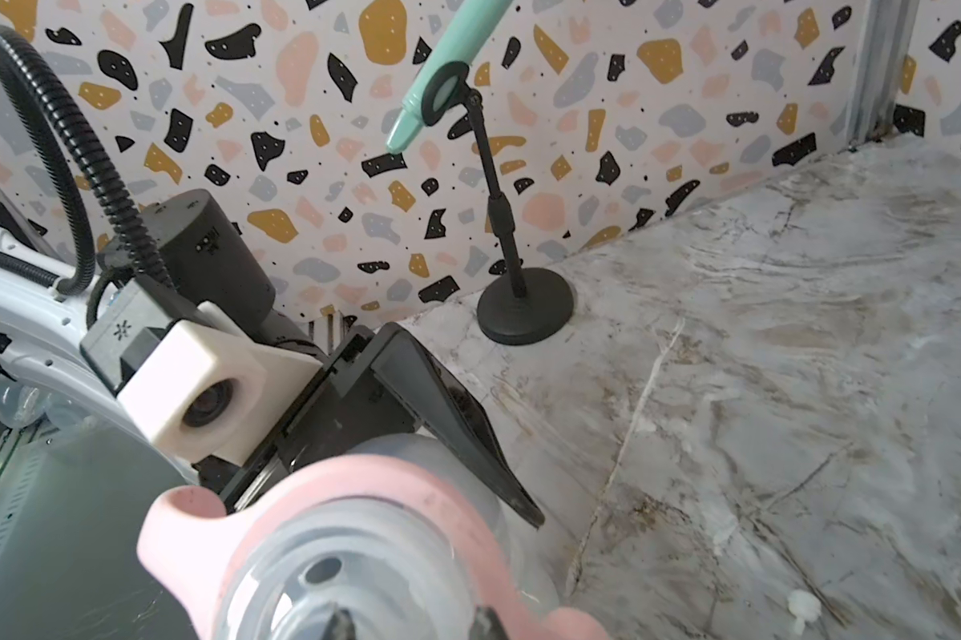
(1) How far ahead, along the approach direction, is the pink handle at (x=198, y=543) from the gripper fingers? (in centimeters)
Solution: 3.1cm
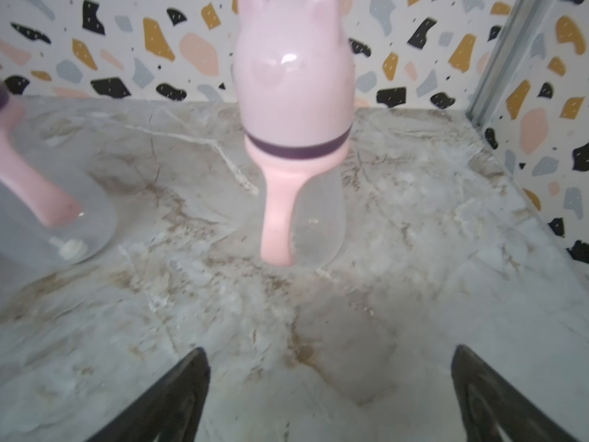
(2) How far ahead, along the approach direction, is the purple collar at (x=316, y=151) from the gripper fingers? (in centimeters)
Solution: 7.7cm
